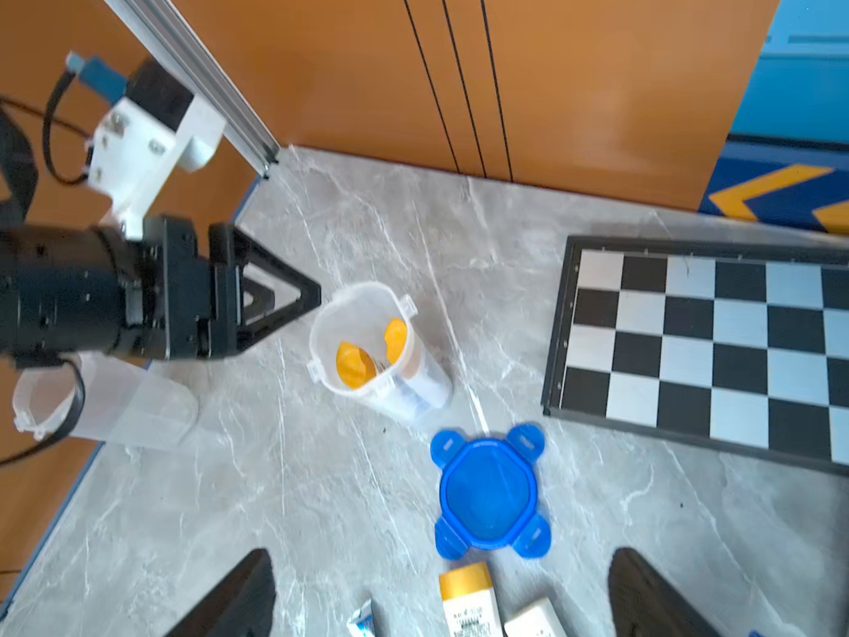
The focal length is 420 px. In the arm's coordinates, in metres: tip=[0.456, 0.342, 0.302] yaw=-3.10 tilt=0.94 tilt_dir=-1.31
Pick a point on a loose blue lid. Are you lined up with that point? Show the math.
Loose blue lid: pixel (488, 493)
Where the gripper would land, going straight down: (541, 553)
Gap right in the picture ≈ -0.039 m
Gap up in the picture ≈ 0.044 m
Picture right, in the arm's axes = (cos(yaw), sin(yaw)) = (cos(-3.10), sin(-3.10)) = (-0.999, -0.042)
Picture up, in the arm's axes = (-sin(yaw), cos(yaw)) = (0.042, -0.999)
Move = gap right * picture right + gap up * picture up = -0.039 * (-0.999, -0.042) + 0.044 * (0.042, -0.999) = (0.041, -0.042) m
New position = tip + move = (0.456, 0.342) + (0.041, -0.042) = (0.497, 0.300) m
Length of the move = sqrt(0.041^2 + (-0.042)^2) = 0.059 m
Lined up (within 0.02 m)? 0.059 >= 0.02, so no
